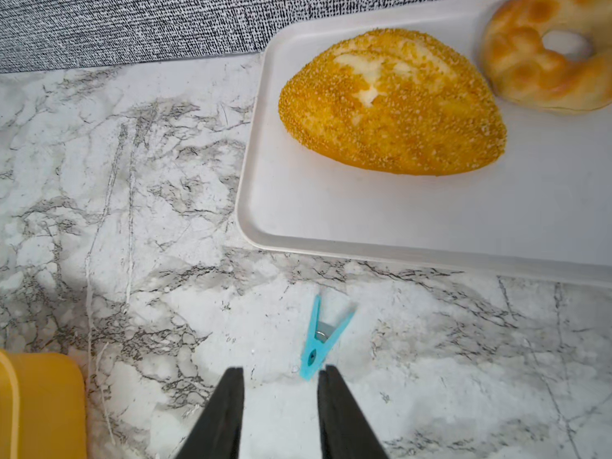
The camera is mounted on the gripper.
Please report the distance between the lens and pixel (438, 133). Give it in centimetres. approximately 19 centimetres
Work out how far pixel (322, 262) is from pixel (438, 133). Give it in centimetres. approximately 12 centimetres
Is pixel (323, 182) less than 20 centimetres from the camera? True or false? false
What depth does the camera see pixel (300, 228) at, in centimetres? approximately 24 centimetres
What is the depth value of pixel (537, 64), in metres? approximately 0.21 metres
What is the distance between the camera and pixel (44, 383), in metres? approximately 0.20 metres
